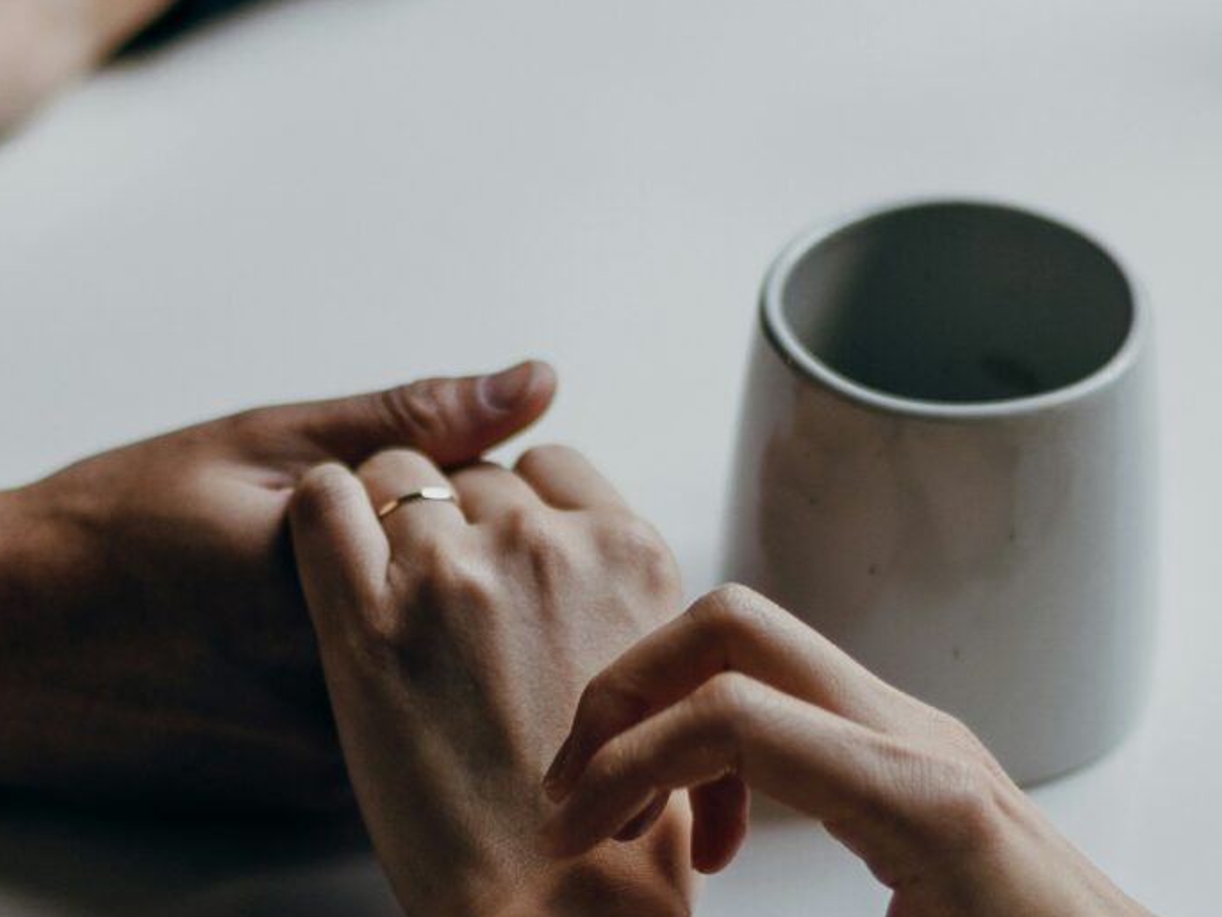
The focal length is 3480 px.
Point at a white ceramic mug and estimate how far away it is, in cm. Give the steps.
Location: (962, 466)
Opposite edges: (882, 211), (1053, 776)
Size in pixels = √((1053 - 882)² + (776 - 211)²) = 590 px
True size ≈ 11.0 cm
Depth = focal length × true size / size in pixels = 3480 × 11.0 / 590 = 64.9 cm
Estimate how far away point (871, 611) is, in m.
0.648
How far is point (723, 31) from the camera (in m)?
0.904
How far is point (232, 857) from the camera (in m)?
0.660
